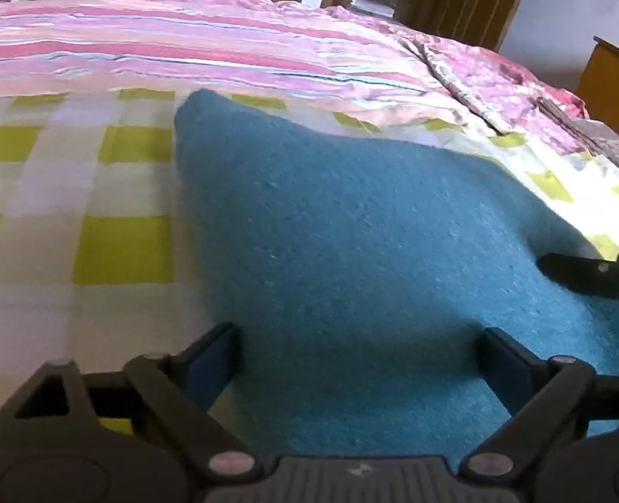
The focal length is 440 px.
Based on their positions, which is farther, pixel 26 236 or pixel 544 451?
pixel 26 236

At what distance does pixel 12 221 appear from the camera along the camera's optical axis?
216 mm

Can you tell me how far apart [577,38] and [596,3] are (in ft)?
0.713

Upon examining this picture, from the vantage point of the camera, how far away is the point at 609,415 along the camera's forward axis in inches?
3.06

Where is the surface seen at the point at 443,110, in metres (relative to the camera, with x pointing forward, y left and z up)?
(0.558, -0.180, 0.192)

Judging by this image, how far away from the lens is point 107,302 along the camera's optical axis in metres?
0.196

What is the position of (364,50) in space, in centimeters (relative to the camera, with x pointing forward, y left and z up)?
(70.9, -8.9, 35.0)

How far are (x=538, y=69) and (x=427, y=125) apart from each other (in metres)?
1.963

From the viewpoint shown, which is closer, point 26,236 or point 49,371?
point 49,371

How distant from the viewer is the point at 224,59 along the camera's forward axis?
51.7 cm

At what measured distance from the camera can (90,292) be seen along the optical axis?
0.647 ft

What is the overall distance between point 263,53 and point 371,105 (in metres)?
0.185

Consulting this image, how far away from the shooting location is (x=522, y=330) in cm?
15.1

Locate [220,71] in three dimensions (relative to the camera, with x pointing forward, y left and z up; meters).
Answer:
(0.476, 0.108, 0.206)

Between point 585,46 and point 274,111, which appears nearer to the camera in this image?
point 274,111

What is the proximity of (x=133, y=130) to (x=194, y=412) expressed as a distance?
0.979 ft

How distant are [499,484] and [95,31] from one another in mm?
674

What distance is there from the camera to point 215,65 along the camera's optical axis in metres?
0.490

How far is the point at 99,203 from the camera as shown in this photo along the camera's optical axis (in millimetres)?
247

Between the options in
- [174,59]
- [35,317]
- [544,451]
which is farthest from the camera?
[174,59]

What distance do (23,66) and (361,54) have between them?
0.524 metres

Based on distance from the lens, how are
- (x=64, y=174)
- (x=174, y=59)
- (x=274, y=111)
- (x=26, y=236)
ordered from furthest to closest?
(x=174, y=59), (x=274, y=111), (x=64, y=174), (x=26, y=236)

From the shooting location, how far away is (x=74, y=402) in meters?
0.073
